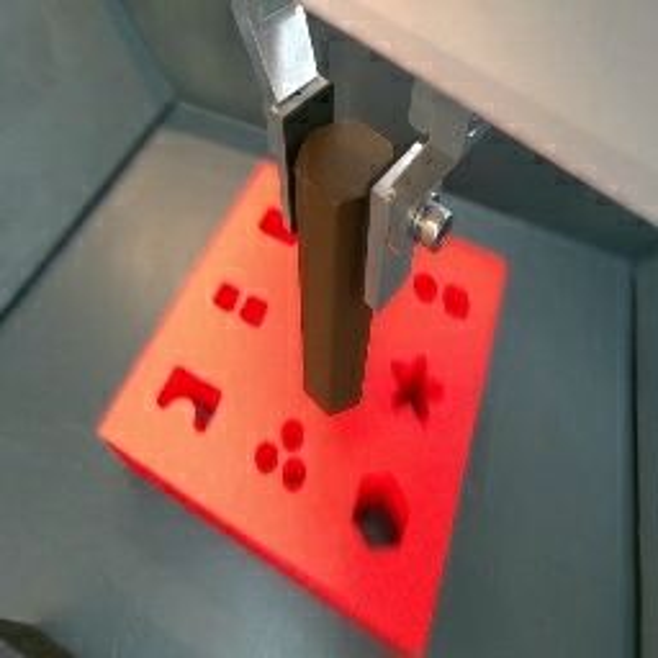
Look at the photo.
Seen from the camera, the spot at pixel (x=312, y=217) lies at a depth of 5.2 in.
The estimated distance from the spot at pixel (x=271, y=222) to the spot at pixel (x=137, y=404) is 6.3 in.
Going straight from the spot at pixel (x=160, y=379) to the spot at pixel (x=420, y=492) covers 7.4 in.
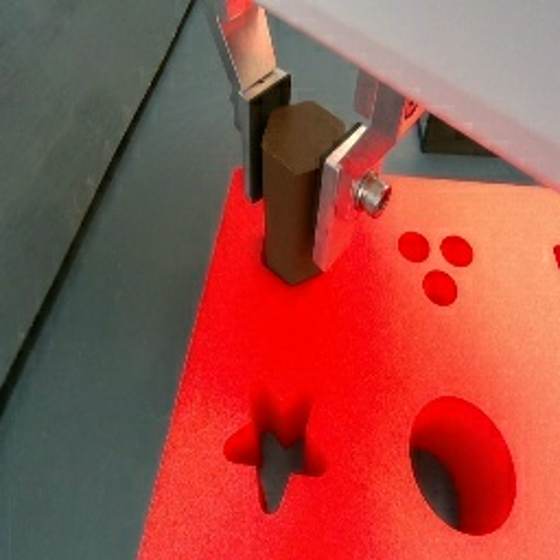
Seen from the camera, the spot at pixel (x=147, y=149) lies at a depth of 11.6 in.
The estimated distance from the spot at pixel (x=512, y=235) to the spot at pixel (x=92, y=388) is 9.1 in.
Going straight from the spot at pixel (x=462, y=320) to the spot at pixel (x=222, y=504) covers 4.4 in.
